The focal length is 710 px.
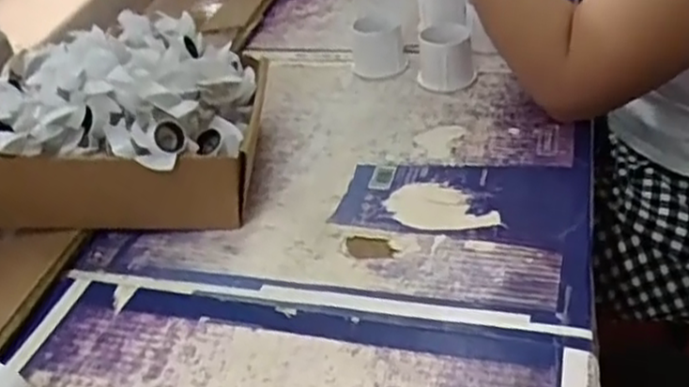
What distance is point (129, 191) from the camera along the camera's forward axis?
0.518 m

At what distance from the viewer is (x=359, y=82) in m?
0.722

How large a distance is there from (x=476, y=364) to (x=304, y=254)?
0.155 meters

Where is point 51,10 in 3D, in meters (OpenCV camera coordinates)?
(-0.420, -0.262, 1.015)

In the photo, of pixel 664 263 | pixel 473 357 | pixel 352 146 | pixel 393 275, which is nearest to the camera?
pixel 473 357

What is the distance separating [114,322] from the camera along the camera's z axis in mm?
483

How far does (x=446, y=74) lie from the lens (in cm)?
67.6

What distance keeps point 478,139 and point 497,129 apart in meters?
0.022

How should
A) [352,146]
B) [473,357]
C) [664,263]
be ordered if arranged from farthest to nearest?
[664,263] → [352,146] → [473,357]

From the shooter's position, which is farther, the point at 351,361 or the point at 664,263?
the point at 664,263

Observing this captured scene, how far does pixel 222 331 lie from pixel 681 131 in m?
0.493

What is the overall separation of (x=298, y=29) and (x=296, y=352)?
519mm

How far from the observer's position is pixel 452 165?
591mm

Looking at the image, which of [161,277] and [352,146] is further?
[352,146]

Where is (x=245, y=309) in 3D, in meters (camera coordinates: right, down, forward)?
(-0.066, 0.077, 0.480)

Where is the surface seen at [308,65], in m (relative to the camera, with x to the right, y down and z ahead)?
(-0.040, -0.142, 0.778)

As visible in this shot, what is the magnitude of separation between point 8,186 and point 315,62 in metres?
0.365

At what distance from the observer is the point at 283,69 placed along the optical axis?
772 mm

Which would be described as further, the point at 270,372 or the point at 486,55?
the point at 486,55

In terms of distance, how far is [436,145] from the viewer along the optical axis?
2.031 feet

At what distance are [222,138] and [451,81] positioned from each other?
25.2 centimetres

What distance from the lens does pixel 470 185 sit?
564 millimetres

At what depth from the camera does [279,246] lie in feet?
1.730
